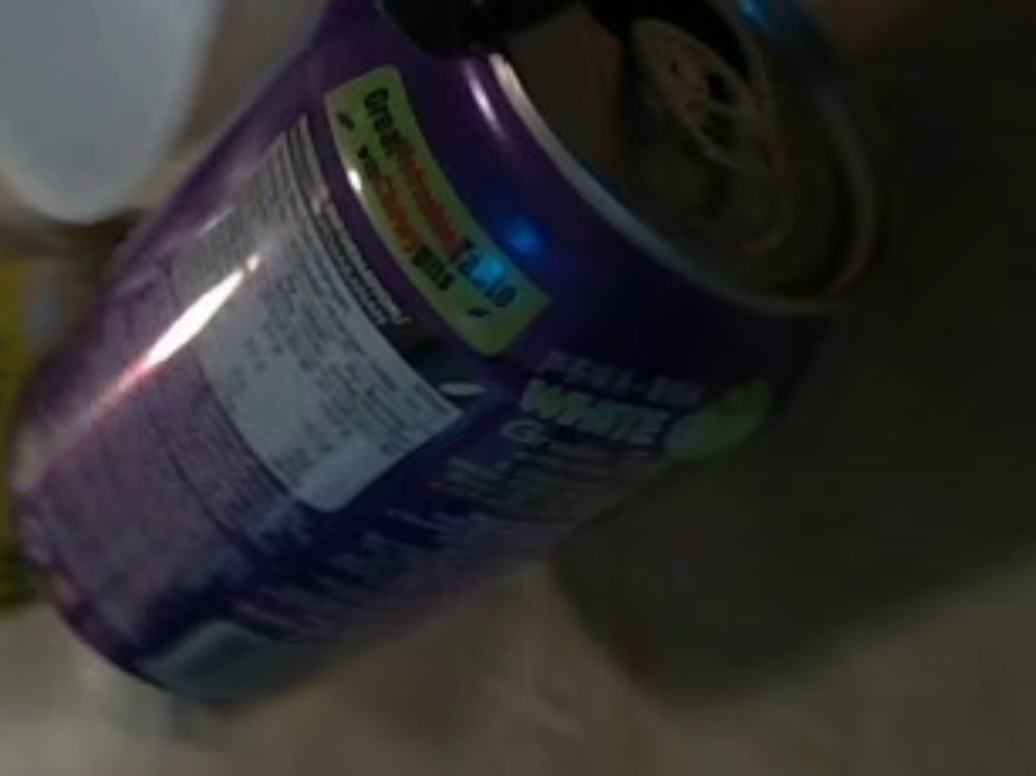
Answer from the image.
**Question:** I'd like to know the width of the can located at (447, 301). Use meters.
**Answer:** roughly 0.06 m

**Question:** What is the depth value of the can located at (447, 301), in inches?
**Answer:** roughly 5 in

